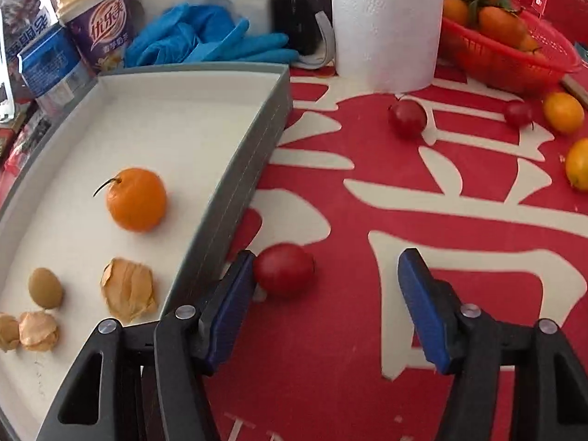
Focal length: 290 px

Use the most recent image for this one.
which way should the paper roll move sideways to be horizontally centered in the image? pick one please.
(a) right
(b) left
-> (b) left
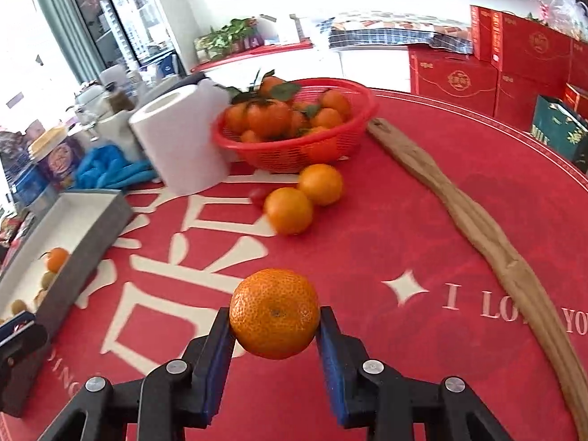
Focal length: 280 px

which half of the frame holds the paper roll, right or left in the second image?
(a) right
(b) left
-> (b) left
